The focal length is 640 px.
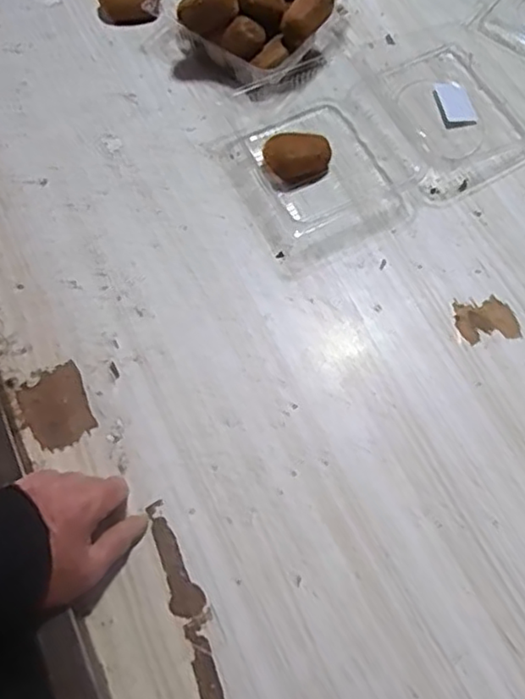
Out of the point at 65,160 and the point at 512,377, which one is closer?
the point at 512,377

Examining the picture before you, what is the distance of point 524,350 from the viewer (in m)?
0.624

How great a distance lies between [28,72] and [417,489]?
664 millimetres

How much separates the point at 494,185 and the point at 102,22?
1.766 ft

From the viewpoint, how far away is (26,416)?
24.82 inches

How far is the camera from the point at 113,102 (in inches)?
29.60

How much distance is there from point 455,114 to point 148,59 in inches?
15.09

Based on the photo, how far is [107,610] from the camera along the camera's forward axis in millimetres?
569

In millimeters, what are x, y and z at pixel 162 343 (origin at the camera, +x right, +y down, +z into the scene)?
(-99, -8, 648)

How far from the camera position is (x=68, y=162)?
72.8cm

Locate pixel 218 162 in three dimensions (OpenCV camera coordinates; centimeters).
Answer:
(-5.0, -21.4, 72.1)

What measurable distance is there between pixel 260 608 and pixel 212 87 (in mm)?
572

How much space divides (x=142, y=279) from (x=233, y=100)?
25.1cm

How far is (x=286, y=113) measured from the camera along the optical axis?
0.740 m

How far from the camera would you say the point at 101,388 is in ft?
2.093

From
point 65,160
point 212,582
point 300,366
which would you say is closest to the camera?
point 212,582

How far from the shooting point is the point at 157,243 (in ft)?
2.249

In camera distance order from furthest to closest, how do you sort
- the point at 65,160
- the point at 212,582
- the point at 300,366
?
the point at 65,160 → the point at 300,366 → the point at 212,582

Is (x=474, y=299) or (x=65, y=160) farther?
(x=65, y=160)

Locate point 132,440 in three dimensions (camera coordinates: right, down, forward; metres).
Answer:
(-0.119, 0.083, 0.617)

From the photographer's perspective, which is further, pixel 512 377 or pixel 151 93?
pixel 151 93

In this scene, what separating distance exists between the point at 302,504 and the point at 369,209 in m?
0.318

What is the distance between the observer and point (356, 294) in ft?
2.151
